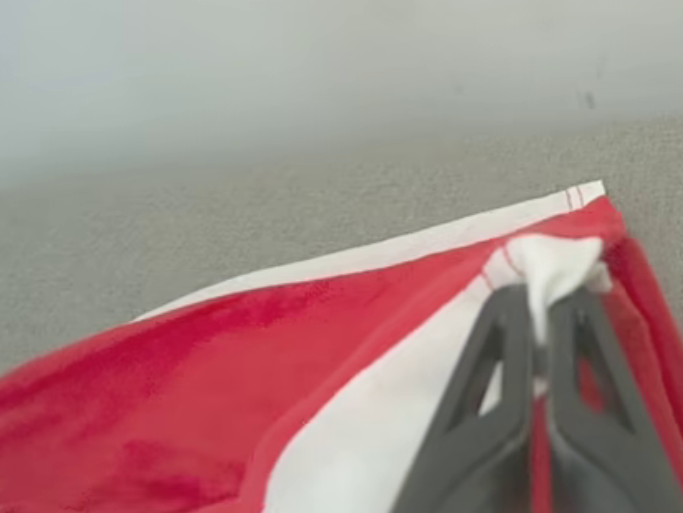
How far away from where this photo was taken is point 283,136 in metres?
0.649

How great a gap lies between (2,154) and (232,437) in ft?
1.833

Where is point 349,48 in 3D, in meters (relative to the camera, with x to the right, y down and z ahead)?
(0.006, -0.141, 0.562)

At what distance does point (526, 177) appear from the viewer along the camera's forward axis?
0.368 metres

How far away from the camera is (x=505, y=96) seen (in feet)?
1.796

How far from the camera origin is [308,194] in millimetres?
429

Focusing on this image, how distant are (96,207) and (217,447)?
0.782 feet

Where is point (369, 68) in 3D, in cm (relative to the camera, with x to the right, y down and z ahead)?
(1.9, -13.0, 57.0)

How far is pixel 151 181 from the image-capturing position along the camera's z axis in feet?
1.652

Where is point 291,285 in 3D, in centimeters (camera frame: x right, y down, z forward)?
(-1.9, 1.2, 35.7)

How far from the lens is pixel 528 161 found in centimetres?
37.8

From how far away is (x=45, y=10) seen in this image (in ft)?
2.066

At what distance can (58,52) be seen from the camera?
659mm

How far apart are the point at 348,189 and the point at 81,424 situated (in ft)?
0.517

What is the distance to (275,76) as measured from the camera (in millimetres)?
605

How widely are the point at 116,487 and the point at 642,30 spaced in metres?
0.372

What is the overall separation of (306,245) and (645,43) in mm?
251

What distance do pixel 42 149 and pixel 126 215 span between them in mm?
315
